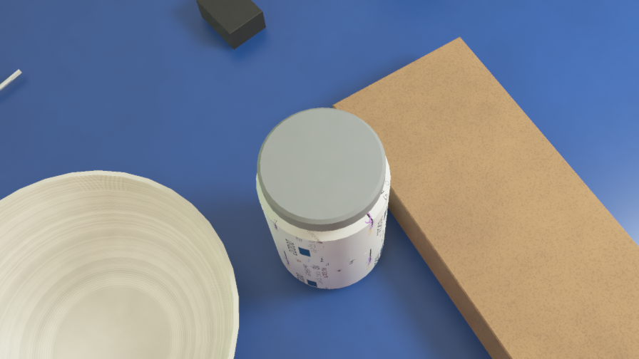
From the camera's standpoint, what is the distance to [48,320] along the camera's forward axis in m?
0.441

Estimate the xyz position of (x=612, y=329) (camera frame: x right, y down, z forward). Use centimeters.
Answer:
(17.7, 9.0, 38.7)

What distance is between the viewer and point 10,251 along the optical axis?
42.7 cm

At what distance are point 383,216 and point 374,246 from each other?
1.30 inches

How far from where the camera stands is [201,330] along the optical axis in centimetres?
42.3

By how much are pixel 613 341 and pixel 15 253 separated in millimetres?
384

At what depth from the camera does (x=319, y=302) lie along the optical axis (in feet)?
1.451

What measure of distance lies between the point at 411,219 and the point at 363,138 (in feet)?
0.322

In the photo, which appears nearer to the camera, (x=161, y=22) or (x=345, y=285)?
(x=345, y=285)

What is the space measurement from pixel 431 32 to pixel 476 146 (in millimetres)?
133

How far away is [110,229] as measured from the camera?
44.3 cm

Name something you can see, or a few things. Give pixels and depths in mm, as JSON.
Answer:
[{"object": "jar", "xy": [324, 195], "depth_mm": 337}]

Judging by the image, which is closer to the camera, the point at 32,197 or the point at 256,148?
the point at 32,197

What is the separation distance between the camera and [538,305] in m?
0.395

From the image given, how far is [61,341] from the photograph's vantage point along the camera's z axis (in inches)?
17.19

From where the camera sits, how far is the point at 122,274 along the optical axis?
0.451 m

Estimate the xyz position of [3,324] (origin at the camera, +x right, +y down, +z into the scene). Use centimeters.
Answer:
(-20.9, 9.6, 42.6)

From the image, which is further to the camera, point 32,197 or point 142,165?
point 142,165
